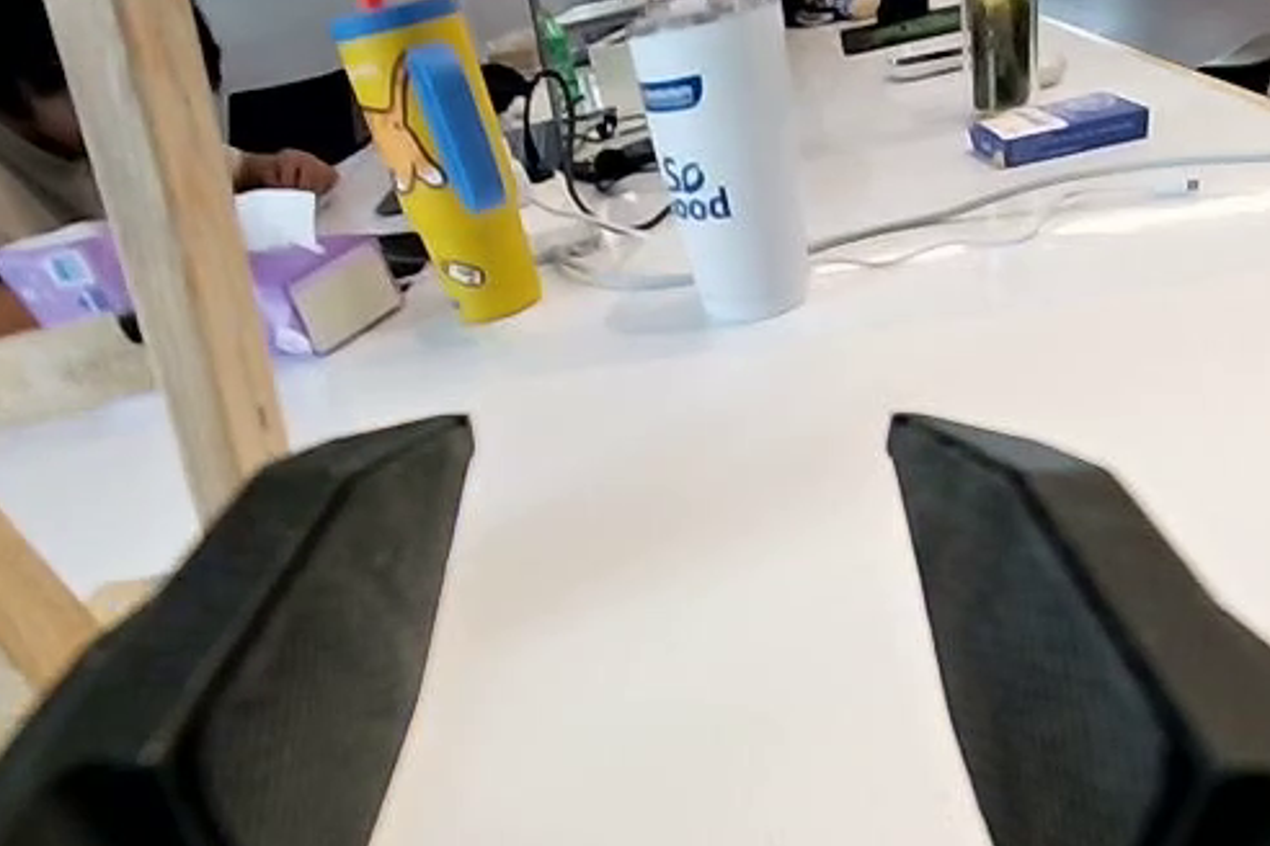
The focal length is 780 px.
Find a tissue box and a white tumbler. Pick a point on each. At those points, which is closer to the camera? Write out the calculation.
Tissue box: pixel (1044, 130), depth ≈ 59.0 cm
White tumbler: pixel (711, 58), depth ≈ 40.0 cm
Depths: 40.0 < 59.0
Closer to the camera: white tumbler
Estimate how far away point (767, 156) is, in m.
0.431
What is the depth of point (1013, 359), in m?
0.374
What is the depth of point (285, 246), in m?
0.613
